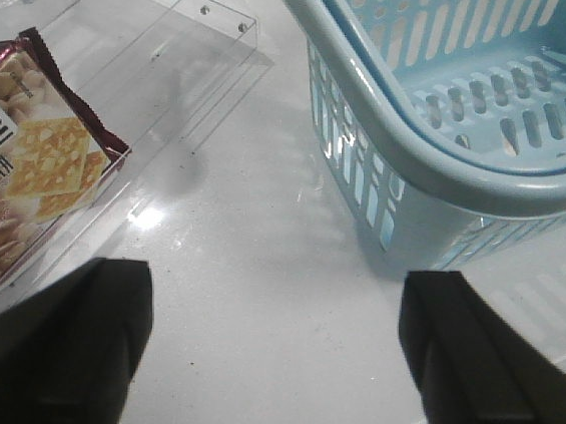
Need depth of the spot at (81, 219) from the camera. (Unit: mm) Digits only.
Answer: 380
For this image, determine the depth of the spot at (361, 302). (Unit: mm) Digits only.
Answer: 351
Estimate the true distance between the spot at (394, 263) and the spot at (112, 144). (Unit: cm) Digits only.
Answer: 22.9
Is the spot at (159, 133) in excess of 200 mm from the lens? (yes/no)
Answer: Yes
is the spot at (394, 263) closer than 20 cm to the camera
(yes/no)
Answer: No
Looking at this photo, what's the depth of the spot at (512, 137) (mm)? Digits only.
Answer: 406
